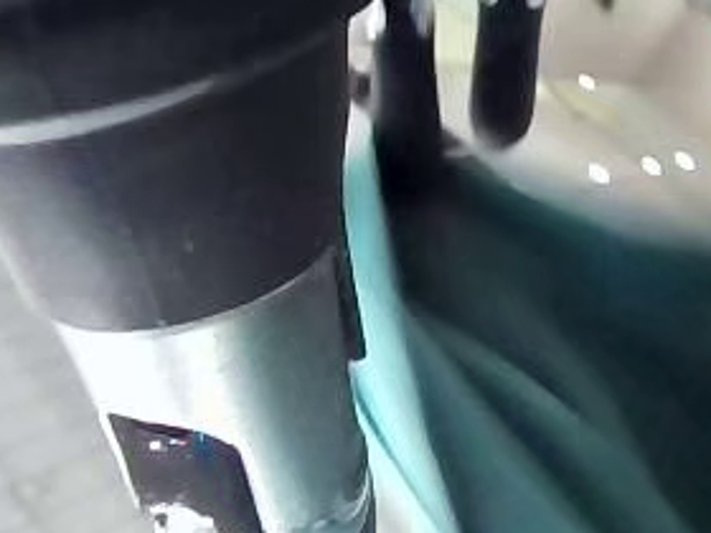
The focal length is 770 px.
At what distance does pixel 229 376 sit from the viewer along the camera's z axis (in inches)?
2.74

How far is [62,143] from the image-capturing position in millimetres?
51

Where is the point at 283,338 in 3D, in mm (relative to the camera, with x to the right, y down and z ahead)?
(-6, 6, 69)

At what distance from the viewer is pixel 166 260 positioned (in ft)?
0.195

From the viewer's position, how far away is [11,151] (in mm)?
52

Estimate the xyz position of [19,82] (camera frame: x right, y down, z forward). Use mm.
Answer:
(-20, -11, 45)

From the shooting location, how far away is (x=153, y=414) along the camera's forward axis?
73 mm

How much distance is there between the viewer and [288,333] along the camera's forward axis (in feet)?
0.225

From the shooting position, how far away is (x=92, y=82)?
0.147ft

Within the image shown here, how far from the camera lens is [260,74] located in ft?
0.164

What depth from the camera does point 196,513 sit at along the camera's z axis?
80 mm

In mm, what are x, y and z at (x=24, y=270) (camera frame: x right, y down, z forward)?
(-26, 0, 62)
